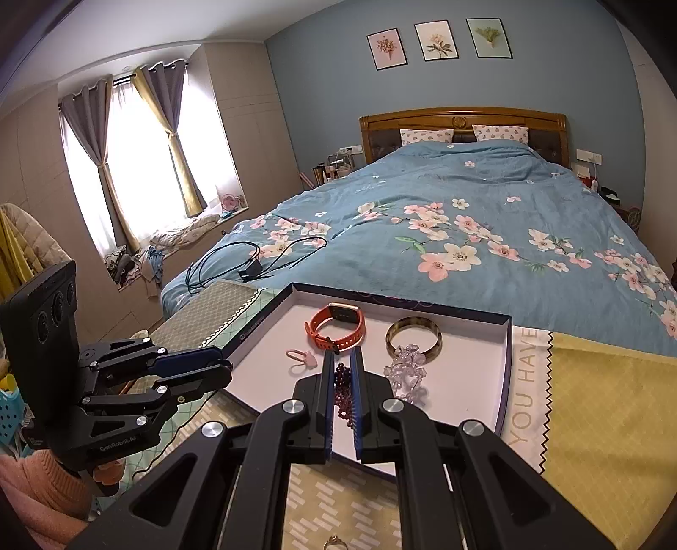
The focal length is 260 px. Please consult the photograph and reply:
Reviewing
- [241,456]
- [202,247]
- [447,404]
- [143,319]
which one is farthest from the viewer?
[202,247]

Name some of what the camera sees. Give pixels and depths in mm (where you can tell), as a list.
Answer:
- shallow white-lined box (505,372): 193 mm
- clear crystal bracelet (407,374)
- orange smartwatch (336,327): 327 mm
- small ring (334,541)
- amber bangle (414,337)
- purple bead bracelet (344,391)

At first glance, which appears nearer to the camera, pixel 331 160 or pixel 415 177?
pixel 415 177

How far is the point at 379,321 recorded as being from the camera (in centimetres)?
31.6

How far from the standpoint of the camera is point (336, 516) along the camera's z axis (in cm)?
14.5

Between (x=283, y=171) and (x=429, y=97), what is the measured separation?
67.61 inches

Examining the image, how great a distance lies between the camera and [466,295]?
0.423 meters

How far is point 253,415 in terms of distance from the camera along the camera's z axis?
0.788ft

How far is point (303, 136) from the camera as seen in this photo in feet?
8.156

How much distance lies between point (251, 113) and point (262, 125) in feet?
0.639

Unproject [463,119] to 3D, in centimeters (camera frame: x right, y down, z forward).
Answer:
(96.1, -134.9, 152.3)

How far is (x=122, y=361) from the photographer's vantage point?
0.140m

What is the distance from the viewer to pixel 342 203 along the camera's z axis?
1.085m

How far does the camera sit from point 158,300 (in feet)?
5.752

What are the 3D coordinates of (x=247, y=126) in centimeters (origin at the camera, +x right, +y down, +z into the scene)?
(-92.6, -166.7, 208.7)

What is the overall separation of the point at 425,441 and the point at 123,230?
2.503 metres

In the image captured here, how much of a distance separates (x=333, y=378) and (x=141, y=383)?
380mm

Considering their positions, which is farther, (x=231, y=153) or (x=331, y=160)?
(x=331, y=160)
